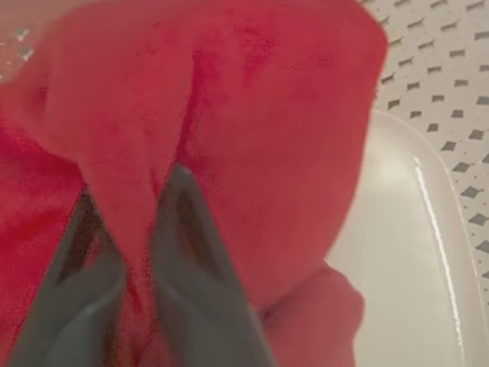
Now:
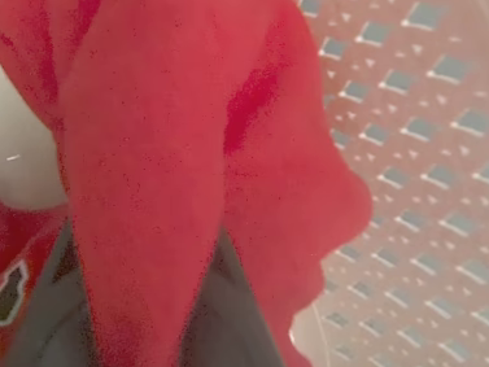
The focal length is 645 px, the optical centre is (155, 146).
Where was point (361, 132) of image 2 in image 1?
out of view
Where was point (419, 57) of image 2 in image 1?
out of view
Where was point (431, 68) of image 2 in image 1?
out of view
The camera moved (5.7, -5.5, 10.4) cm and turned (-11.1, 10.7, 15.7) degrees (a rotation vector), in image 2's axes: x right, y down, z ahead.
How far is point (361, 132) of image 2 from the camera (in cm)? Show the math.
Match in image 1: out of view, so can't triangulate
Estimated depth ≈ 20.6 cm
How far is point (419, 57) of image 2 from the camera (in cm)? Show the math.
Match in image 1: out of view, so can't triangulate
Estimated depth ≈ 17.1 cm
